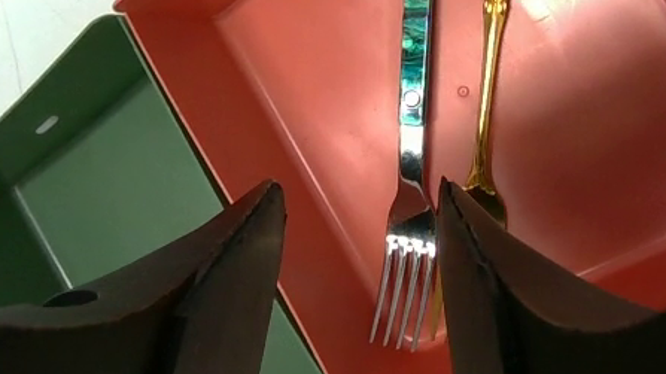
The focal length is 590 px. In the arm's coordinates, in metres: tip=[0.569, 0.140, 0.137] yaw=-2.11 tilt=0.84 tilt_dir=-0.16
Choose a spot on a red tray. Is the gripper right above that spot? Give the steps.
Red tray: pixel (650, 170)
Where the gripper would land: (470, 141)
Offset right in the image: about 0.072 m
Offset up in the image: about -0.008 m
Image right, in the arm's axes = (cos(yaw), sin(yaw)) = (cos(-2.11), sin(-2.11)) = (-0.513, -0.858)
Image up, in the arm's axes = (-sin(yaw), cos(yaw)) = (0.858, -0.513)
Move = offset right * image right + offset up * image up = 0.072 * (-0.513, -0.858) + (-0.008) * (0.858, -0.513) = (-0.044, -0.058) m
Goal = tip + move = (0.569, 0.140) + (-0.044, -0.058) = (0.525, 0.082) m
Length of the move = sqrt((-0.044)^2 + (-0.058)^2) = 0.073 m
Lined up (within 0.02 m)? 0.073 >= 0.02, so no
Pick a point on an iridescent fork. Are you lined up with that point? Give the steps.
Iridescent fork: pixel (408, 240)
Where the gripper would land: (470, 141)
Offset right in the image: about -0.025 m
Offset up in the image: about -0.046 m
Image right, in the arm's axes = (cos(yaw), sin(yaw)) = (cos(-2.11), sin(-2.11)) = (-0.513, -0.858)
Image up, in the arm's axes = (-sin(yaw), cos(yaw)) = (0.858, -0.513)
Move = offset right * image right + offset up * image up = -0.025 * (-0.513, -0.858) + (-0.046) * (0.858, -0.513) = (-0.027, 0.045) m
Goal = tip + move = (0.569, 0.140) + (-0.027, 0.045) = (0.542, 0.185) m
Length of the move = sqrt((-0.027)^2 + 0.045^2) = 0.052 m
Lined up (within 0.02 m)? 0.052 >= 0.02, so no
